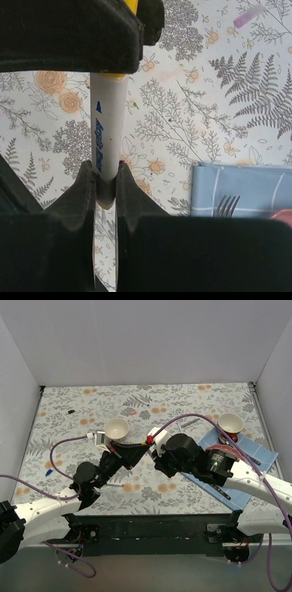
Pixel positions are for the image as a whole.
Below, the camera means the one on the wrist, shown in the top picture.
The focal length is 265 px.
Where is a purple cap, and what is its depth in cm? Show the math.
Pixel: (248, 16)
Edges: (234, 25), (262, 6)
Size in the image = √((262 − 234)² + (25 − 6)²) = 34 px
Physical size ≈ 4.7 cm
Distance from the camera = focal length × physical size / size in the image = 265 × 4.7 / 34 = 36.6 cm
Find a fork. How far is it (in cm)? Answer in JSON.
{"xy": [227, 205], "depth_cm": 34.9}
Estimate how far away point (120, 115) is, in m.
0.10
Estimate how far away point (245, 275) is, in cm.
3.0
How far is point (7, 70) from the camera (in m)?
0.07
